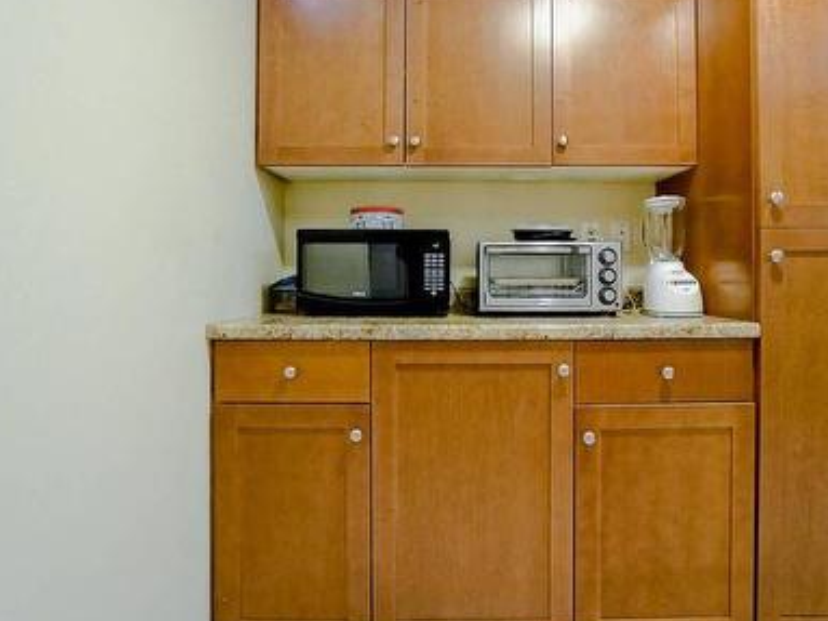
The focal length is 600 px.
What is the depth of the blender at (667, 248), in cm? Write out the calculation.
Edges: (673, 194), (673, 317)
Physical span ≈ 38.8 cm
Span in pixels = 317 − 194 = 123 px
Distance from the camera = focal length × physical span / span in pixels = 600 × 38.8 / 123 = 189.3 cm
